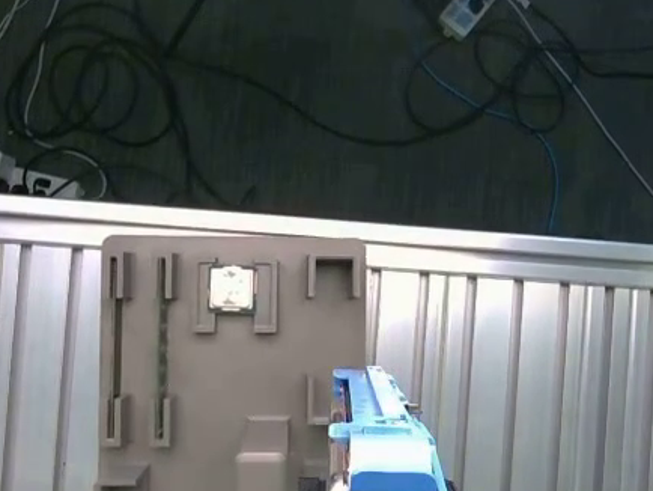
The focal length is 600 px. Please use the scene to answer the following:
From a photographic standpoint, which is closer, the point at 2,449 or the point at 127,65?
the point at 2,449

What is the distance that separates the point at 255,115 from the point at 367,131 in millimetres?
242

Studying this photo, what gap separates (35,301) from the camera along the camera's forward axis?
464 millimetres

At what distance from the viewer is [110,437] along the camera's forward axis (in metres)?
0.436

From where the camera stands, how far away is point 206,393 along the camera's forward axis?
1.494 ft

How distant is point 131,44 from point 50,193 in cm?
36.0

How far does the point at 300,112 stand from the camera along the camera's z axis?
1286 millimetres

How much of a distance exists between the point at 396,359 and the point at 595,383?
0.164 m

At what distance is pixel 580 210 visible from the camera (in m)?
1.284

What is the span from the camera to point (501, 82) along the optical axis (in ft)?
4.249

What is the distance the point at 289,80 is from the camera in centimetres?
129.0

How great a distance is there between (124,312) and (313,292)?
0.485 feet

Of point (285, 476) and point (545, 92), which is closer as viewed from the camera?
point (285, 476)

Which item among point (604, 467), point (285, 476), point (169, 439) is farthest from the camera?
point (604, 467)

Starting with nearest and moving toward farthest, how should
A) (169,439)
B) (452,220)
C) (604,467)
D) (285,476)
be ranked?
1. (285,476)
2. (169,439)
3. (604,467)
4. (452,220)

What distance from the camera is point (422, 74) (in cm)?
129.4

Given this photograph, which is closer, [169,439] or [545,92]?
[169,439]

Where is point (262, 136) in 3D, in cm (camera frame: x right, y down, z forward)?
(-13.5, -23.0, 128.3)

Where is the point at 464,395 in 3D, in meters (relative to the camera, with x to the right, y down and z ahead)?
(0.110, 0.120, 0.469)

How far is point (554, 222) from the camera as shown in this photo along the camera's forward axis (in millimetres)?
1282

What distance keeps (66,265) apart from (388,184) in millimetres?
892

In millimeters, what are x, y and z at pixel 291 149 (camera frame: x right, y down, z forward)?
(-75, -201, 1282)

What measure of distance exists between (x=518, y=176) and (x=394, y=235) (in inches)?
35.26
